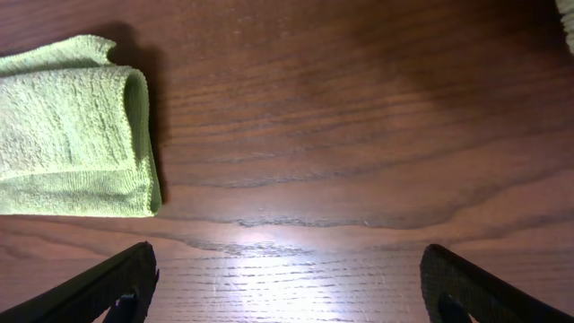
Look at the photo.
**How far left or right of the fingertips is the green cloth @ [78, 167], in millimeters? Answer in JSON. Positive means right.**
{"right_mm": -139}

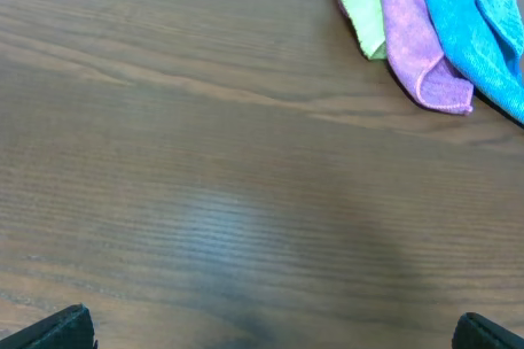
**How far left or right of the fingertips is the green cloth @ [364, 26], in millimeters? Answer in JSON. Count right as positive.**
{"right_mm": 86}

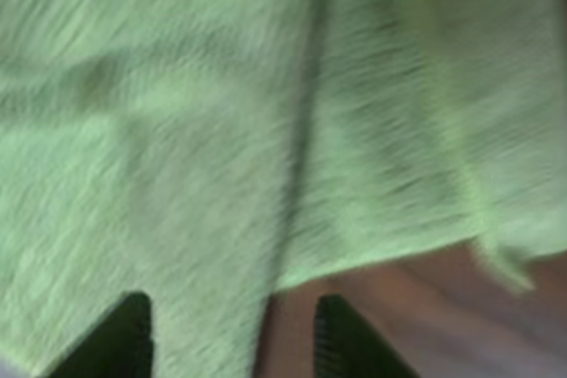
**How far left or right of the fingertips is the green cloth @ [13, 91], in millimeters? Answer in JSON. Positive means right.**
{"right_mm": -66}

